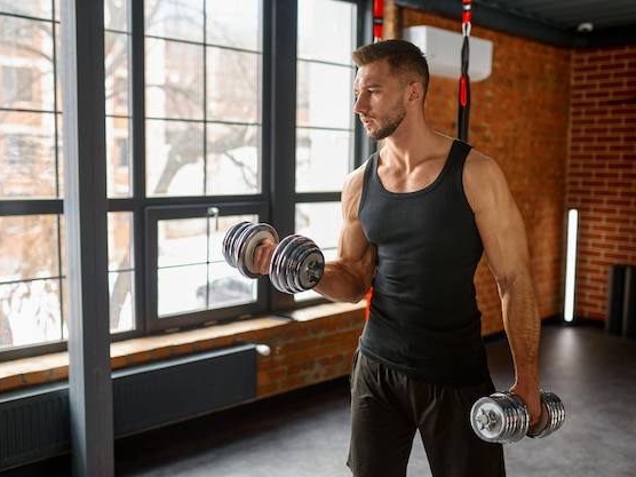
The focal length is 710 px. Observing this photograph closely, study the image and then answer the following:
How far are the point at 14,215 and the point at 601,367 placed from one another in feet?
12.6

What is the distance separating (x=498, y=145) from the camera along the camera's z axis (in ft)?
17.3

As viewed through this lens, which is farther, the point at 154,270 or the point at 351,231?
the point at 154,270

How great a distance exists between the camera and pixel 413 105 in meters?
1.88

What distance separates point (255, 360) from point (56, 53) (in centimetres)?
178

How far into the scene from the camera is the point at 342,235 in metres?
2.11

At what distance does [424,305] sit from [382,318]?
0.15 metres

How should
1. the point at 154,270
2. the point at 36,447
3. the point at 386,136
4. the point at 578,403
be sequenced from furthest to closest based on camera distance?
the point at 578,403 → the point at 154,270 → the point at 36,447 → the point at 386,136

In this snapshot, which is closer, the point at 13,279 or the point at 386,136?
the point at 386,136

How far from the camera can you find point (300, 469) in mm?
3189

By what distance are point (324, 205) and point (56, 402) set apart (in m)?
1.97

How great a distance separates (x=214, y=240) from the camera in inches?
148

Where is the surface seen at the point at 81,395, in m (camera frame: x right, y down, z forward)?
(-0.97, 0.64, 2.91)

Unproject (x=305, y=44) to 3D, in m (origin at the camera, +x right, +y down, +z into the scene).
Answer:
(-0.07, -1.13, 4.11)

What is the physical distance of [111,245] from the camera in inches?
134

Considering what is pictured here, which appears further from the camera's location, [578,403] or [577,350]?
[577,350]

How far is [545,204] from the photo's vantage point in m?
5.90

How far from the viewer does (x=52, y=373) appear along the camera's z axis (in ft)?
10.1

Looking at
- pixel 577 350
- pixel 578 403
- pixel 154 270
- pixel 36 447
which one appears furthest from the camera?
pixel 577 350

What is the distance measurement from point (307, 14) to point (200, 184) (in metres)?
1.21

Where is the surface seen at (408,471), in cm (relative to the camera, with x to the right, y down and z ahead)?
(41, 105, 318)

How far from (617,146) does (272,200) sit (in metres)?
3.32

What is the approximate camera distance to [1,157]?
303cm
